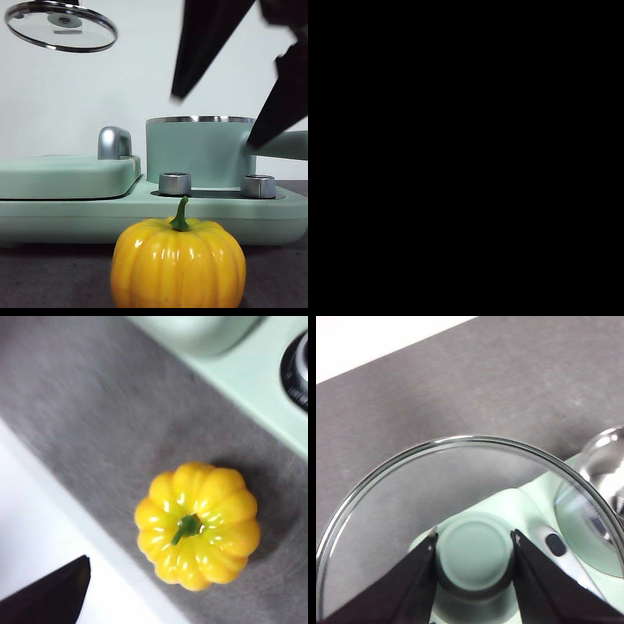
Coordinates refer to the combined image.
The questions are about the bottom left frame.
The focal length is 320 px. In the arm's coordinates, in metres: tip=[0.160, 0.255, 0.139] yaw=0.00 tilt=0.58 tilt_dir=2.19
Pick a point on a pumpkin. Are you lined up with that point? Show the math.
Pumpkin: pixel (197, 526)
Where the gripper would land: (245, 548)
Error right in the picture ≈ -0.028 m
Error up in the picture ≈ 0.013 m
Picture right, in the arm's axes = (cos(yaw), sin(yaw)) = (cos(0.00), sin(0.00)) = (1.000, 0.000)
Picture up, in the arm's axes = (-sin(yaw), cos(yaw)) = (0.000, 1.000)
Move = error right × picture right + error up × picture up = -0.028 × (1.000, 0.000) + 0.013 × (0.000, 1.000) = (-0.028, 0.013) m
Target = tip + move = (0.160, 0.255) + (-0.028, 0.013) = (0.132, 0.268) m
Distance to move = √((-0.028)² + 0.013²) = 0.031 m
Lined up (within 0.02 m)? 0.031 ≥ 0.02, so no
